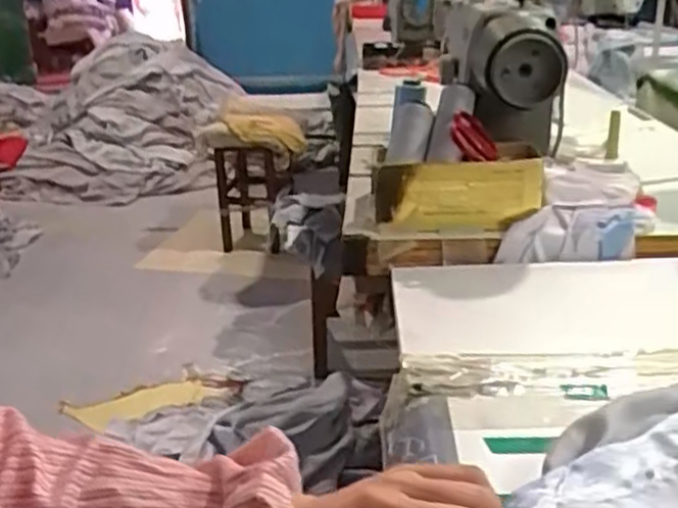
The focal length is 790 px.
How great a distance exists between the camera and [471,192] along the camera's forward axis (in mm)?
868

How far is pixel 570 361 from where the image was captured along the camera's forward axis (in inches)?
24.18

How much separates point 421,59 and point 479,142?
1.31 m

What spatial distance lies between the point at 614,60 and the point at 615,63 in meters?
0.01

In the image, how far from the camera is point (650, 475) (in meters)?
0.45

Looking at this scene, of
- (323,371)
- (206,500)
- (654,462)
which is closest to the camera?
(206,500)

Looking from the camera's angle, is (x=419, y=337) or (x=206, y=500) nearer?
(x=206, y=500)

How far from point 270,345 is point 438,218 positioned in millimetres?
1630

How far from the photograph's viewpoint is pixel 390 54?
2333 millimetres

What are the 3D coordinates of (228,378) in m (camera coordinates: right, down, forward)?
(-0.311, 0.351, 2.221)

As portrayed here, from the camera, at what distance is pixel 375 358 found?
7.546 feet

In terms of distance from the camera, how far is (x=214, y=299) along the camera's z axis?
9.212 feet

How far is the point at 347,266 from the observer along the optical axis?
901 millimetres

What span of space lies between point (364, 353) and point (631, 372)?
178.1 cm

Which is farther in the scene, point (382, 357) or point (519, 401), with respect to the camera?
point (382, 357)

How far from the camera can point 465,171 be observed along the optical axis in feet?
2.77

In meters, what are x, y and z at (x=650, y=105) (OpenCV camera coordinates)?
(0.753, -0.358, 1.909)

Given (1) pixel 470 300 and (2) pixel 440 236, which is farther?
(2) pixel 440 236

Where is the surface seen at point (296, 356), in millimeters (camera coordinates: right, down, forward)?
(-124, 301, 2323)

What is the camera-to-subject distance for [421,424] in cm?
55.4

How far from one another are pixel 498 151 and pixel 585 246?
0.449ft

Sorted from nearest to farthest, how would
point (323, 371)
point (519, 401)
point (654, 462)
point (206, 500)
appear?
point (206, 500), point (654, 462), point (519, 401), point (323, 371)

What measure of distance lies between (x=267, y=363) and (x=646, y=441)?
1.91m
